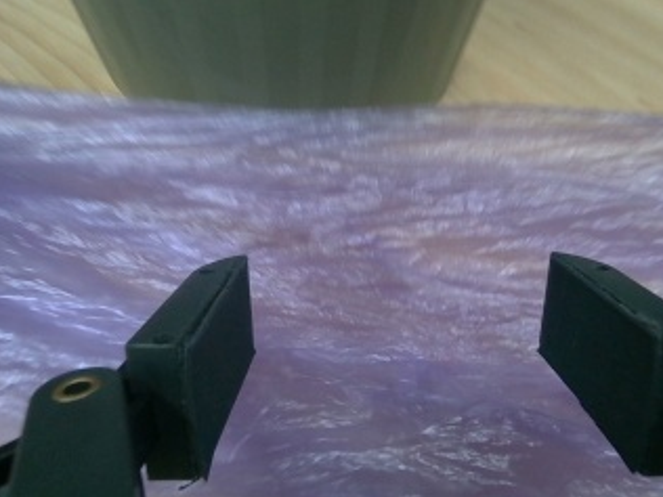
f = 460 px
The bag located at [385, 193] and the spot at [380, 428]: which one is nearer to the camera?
The spot at [380, 428]
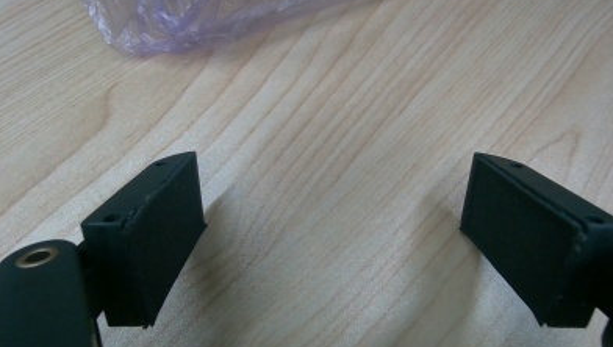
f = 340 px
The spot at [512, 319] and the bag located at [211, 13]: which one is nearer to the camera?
The spot at [512, 319]
